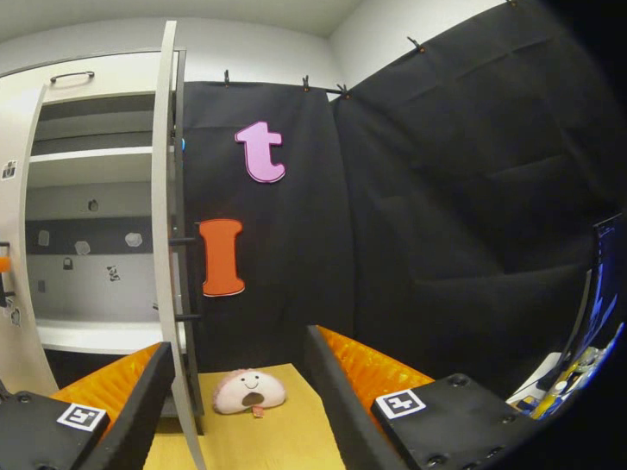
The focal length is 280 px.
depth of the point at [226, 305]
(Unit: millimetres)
946 millimetres
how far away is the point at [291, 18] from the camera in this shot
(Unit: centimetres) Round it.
178 centimetres
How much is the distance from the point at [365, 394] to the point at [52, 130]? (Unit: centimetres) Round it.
92 centimetres
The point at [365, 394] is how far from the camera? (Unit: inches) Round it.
4 inches
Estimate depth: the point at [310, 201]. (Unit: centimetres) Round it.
109 centimetres
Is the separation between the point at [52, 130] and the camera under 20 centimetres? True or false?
false
